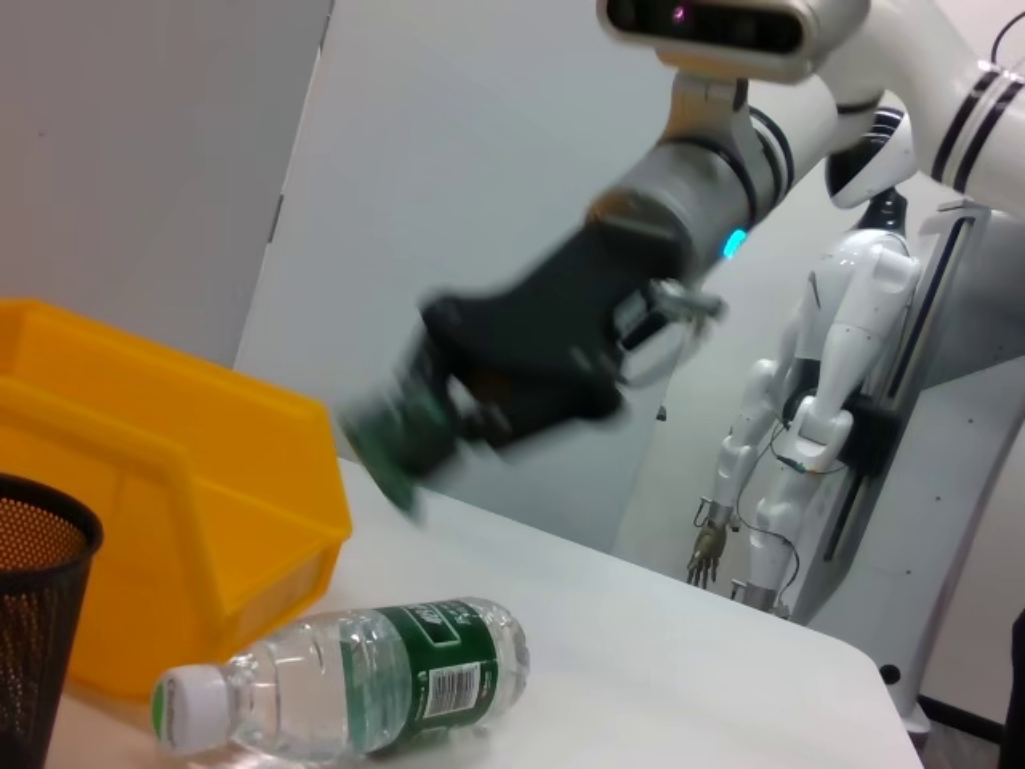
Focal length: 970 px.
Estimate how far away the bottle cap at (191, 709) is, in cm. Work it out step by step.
True size ≈ 2.8 cm
Endpoints: (153, 714), (229, 705)
Apparent size = √((229 - 153)² + (714 - 705)²) = 77 px
Depth = focal length · true size / apparent size = 970 · 2.8 / 77 = 35.3 cm
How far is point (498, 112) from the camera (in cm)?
85.0
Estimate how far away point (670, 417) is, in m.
2.604
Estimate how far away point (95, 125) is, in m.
0.586
